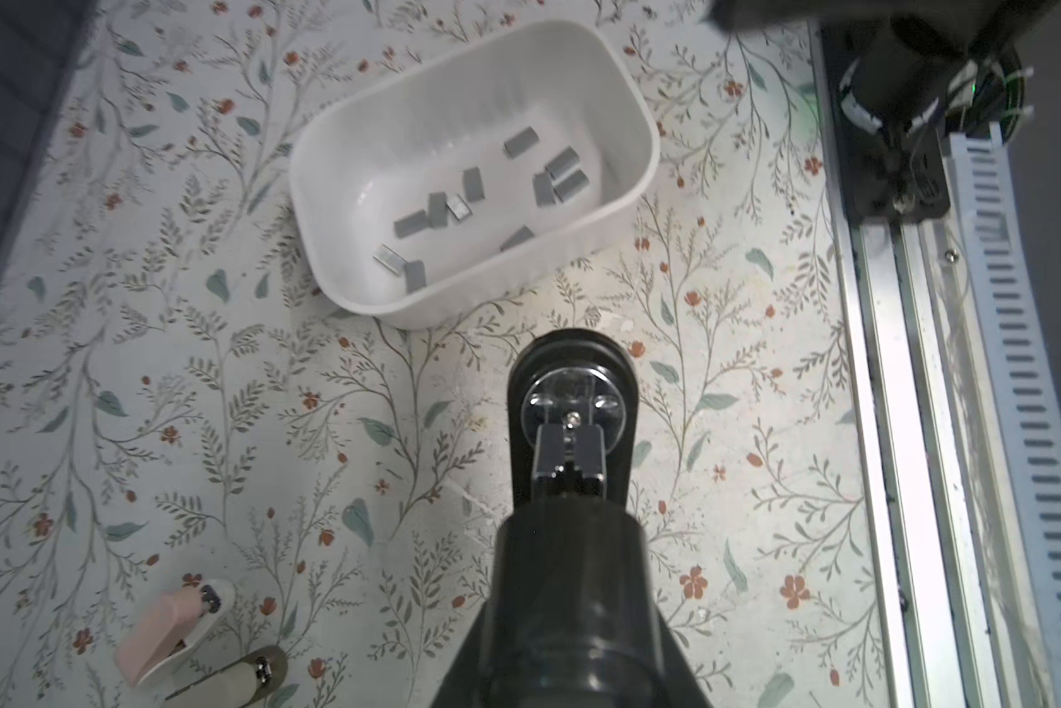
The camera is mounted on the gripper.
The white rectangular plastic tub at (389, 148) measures 0.17 m across.
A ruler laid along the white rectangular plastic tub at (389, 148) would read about 0.25 m.
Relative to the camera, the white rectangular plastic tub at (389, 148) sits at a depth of 0.35 m.
